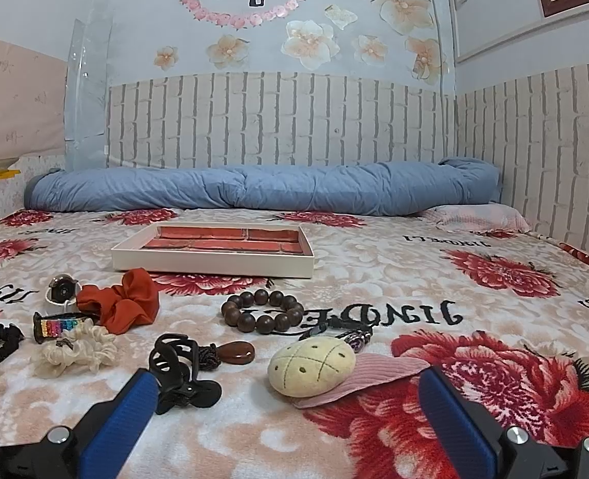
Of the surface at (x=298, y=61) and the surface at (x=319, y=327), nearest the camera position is the surface at (x=319, y=327).
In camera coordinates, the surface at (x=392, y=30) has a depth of 135.0 cm.
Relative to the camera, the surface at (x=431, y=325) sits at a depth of 32.8 cm.
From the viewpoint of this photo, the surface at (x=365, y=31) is 135.1 cm away.
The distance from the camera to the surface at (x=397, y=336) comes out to 30.5 cm.
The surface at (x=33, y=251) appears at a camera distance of 53.8 cm.
